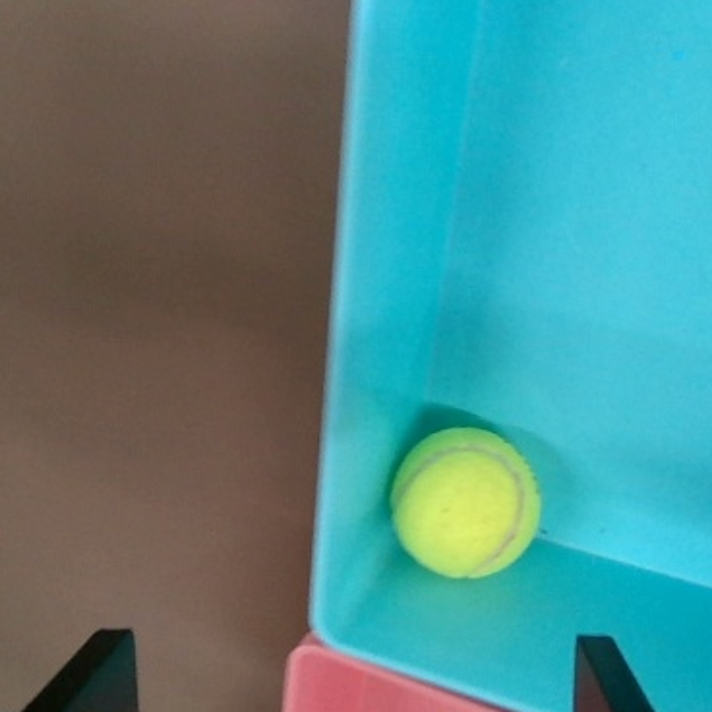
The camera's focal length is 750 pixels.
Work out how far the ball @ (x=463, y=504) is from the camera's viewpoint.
Maybe 30.6 centimeters.
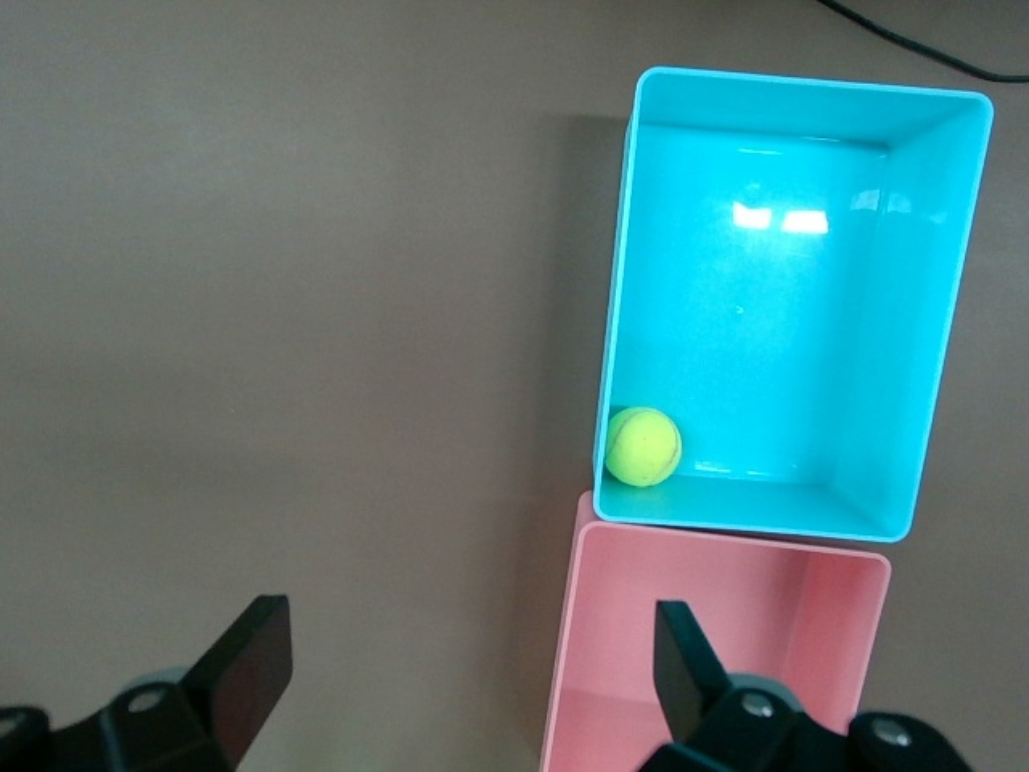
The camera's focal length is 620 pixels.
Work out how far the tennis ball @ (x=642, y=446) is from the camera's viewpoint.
Maybe 50.3 centimeters.
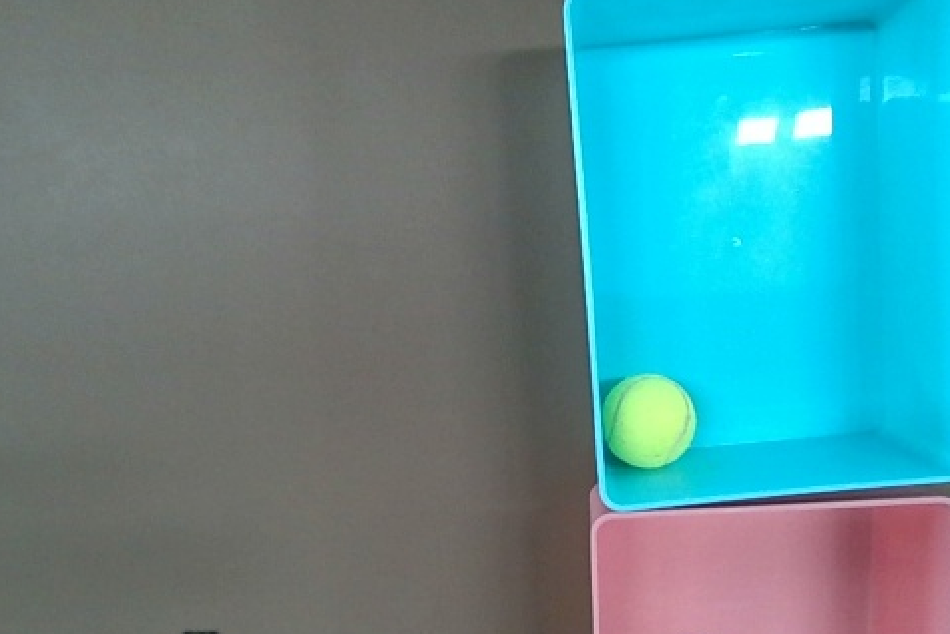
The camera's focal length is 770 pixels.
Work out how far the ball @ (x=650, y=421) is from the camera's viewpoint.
Maybe 53.2 centimeters.
